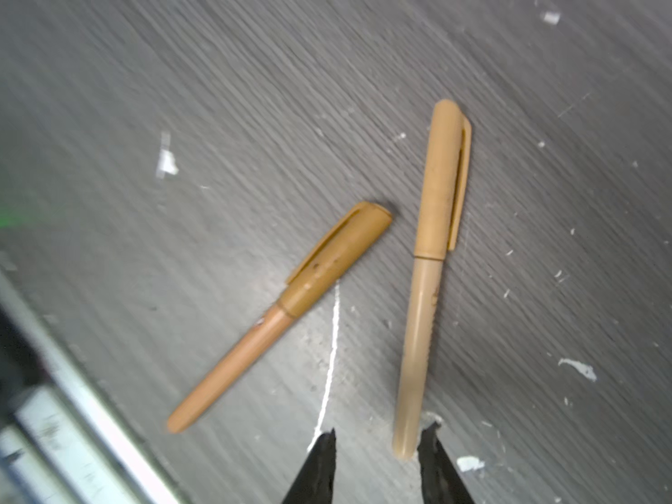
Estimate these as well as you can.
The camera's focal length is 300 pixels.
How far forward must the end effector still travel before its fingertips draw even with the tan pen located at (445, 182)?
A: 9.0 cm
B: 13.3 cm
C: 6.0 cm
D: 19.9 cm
C
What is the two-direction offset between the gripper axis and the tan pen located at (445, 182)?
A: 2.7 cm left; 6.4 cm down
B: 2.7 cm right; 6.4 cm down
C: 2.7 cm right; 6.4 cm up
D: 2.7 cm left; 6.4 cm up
C
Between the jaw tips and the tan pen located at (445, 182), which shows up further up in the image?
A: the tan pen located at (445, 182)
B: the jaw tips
A
